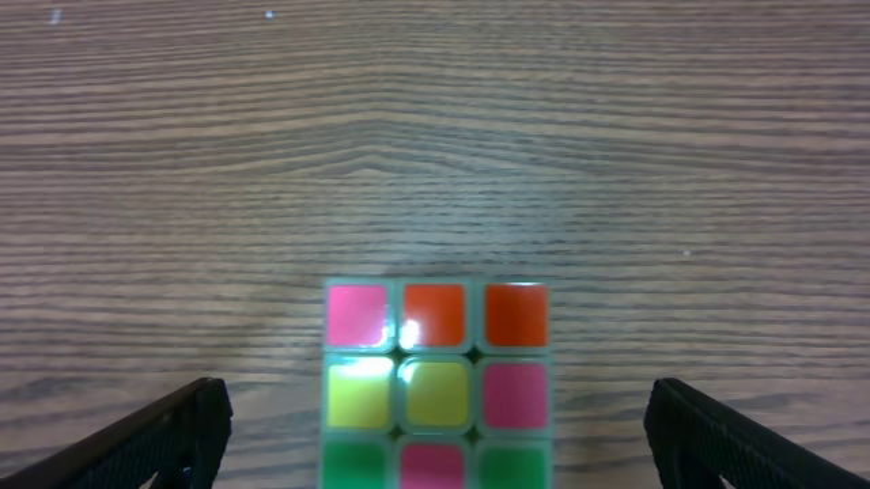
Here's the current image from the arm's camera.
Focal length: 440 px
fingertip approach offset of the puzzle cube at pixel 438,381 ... 0.01 metres
